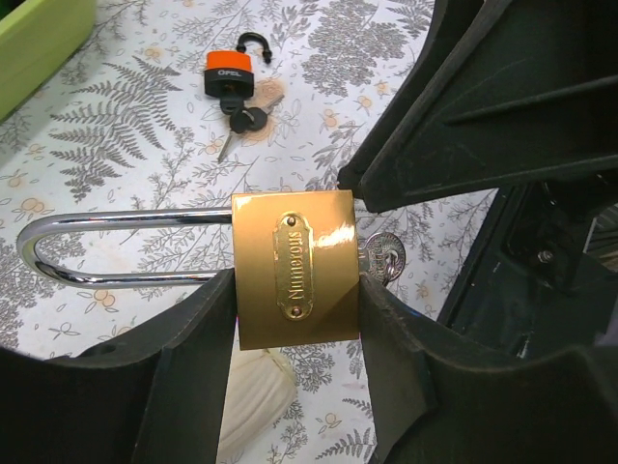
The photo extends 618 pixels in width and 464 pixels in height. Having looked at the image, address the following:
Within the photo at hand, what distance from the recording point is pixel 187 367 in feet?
0.274

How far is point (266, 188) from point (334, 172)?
0.217 ft

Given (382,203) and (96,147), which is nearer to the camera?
(382,203)

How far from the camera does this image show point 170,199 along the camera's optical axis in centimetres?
31.6

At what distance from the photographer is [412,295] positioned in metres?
0.319

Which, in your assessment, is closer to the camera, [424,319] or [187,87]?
[424,319]

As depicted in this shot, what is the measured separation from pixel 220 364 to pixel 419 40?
442mm

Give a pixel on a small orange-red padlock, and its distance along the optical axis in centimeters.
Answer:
[230,70], 34.4 centimeters

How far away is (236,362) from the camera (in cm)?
24.4

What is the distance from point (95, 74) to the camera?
34.7 centimetres

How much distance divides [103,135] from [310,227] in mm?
272

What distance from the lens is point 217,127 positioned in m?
0.348

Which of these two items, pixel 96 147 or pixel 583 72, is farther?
pixel 96 147

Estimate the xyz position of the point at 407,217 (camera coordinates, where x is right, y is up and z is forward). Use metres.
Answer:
(0.096, 0.017, 0.346)

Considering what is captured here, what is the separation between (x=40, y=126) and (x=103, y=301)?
0.548ft

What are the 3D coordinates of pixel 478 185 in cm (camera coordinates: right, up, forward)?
(5.7, 1.6, 12.1)

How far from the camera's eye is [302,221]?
0.137 metres

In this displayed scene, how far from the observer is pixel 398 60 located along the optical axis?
1.362 ft

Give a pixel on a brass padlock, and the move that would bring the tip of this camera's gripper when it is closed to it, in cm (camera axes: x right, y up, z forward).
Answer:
(295,266), offset (-0.1, 0.7, -1.6)
